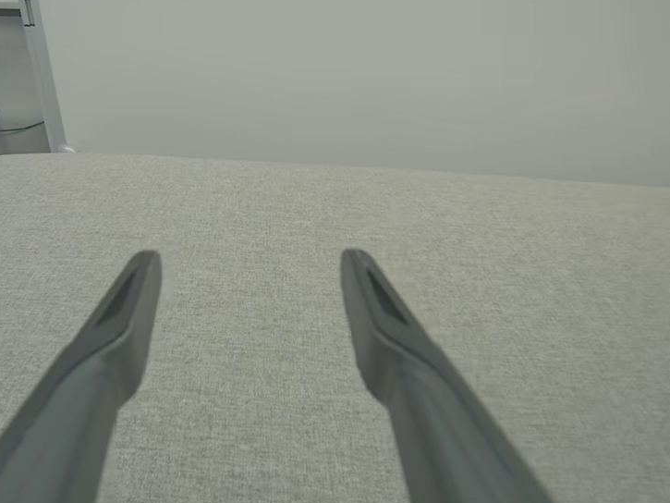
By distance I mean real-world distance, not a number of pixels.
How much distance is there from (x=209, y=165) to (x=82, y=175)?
11.4 cm

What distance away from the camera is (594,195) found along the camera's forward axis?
45.2 cm

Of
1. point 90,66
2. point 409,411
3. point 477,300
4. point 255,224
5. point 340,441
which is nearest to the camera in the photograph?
point 409,411

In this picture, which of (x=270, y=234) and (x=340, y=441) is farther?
(x=270, y=234)

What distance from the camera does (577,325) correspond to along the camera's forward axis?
0.933 feet

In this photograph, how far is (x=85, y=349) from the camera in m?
0.068

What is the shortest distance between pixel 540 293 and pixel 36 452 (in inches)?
11.69

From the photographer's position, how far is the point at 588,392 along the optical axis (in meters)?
0.248

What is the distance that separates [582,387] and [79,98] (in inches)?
25.96

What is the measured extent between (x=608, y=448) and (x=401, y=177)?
26.5cm

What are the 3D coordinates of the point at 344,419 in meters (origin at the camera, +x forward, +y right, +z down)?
(0.210, 0.003, 0.075)

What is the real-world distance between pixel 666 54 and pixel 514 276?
493 mm

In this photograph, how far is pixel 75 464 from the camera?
56 millimetres

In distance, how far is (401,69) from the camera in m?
0.604

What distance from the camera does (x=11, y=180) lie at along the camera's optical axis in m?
0.334

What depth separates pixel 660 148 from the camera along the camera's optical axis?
0.700 meters

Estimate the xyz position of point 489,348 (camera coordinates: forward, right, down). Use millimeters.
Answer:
(259, 78, 50)

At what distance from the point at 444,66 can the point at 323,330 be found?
47.6cm

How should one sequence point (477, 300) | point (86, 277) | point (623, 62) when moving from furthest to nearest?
1. point (623, 62)
2. point (477, 300)
3. point (86, 277)

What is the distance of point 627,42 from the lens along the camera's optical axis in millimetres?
608

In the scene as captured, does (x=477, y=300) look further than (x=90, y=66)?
No

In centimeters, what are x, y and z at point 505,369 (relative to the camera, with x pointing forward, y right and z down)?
(25.0, 8.3, 5.9)

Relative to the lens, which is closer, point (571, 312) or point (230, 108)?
point (571, 312)
